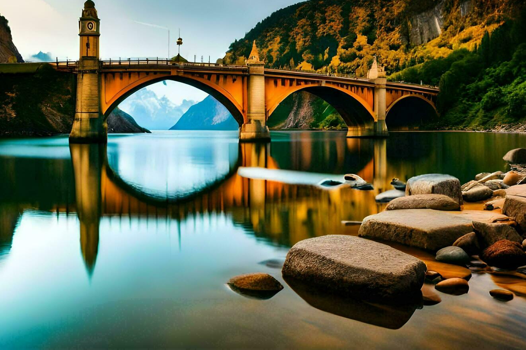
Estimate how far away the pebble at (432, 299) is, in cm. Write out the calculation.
Edges: (422, 299), (441, 299)
Physical span ≈ 28.9 cm
Span in pixels = 441 − 422 = 19 px
Focal length ≈ 460 px
Depth = focal length × physical span / span in pixels = 460 × 28.9 / 19 = 699.7 cm
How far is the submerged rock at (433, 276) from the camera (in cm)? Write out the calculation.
Edges: (425, 278), (443, 278)
Physical span ≈ 32.9 cm
Span in pixels = 443 − 425 = 18 px
Depth = focal length × physical span / span in pixels = 460 × 32.9 / 18 = 840.8 cm
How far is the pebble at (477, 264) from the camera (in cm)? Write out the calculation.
Edges: (469, 263), (487, 265)
Physical span ≈ 34.5 cm
Span in pixels = √((487 − 469)² + (265 − 263)²) = 18 px
Depth = focal length × physical span / span in pixels = 460 × 34.5 / 18 = 881.7 cm
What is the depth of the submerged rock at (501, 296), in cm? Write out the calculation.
Edges: (489, 292), (513, 297)
Physical span ≈ 39.9 cm
Span in pixels = √((513 − 489)² + (297 − 292)²) = 25 px
Depth = focal length × physical span / span in pixels = 460 × 39.9 / 25 = 734.2 cm
